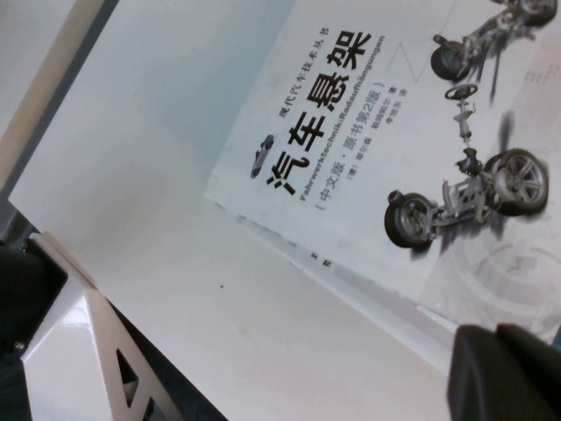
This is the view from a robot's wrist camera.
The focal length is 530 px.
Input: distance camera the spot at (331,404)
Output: 369 mm, roughly.
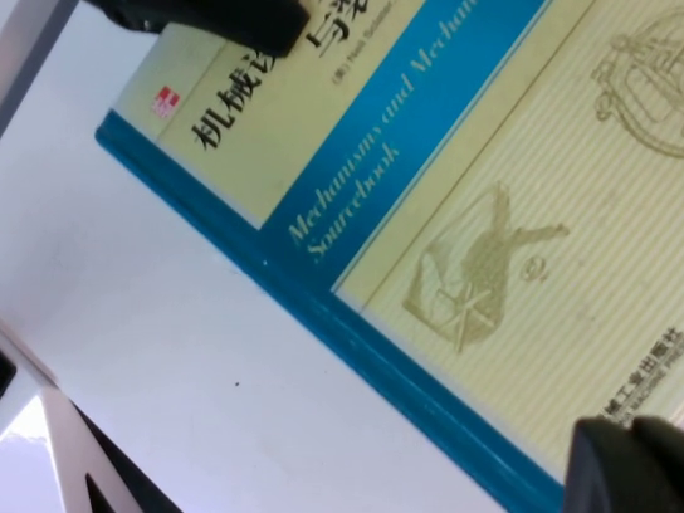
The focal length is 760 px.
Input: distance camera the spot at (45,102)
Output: 609 mm, roughly.
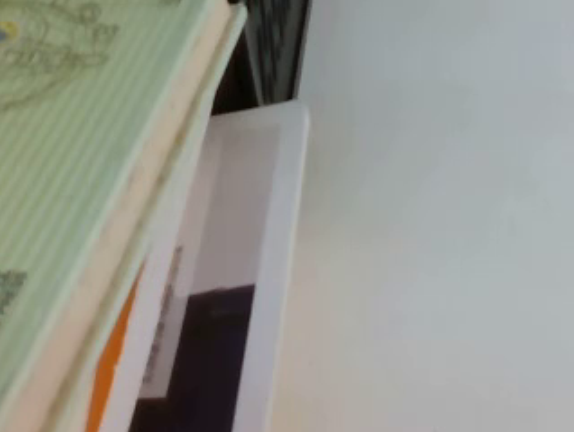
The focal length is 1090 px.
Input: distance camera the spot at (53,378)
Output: 179 mm, roughly.
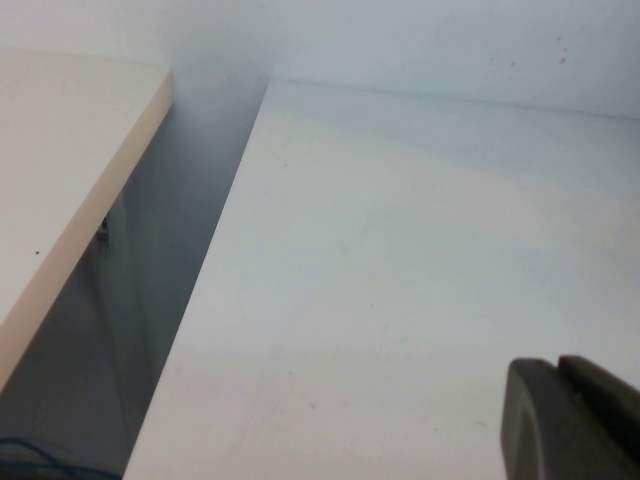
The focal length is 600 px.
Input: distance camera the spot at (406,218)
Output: 445 mm, roughly.
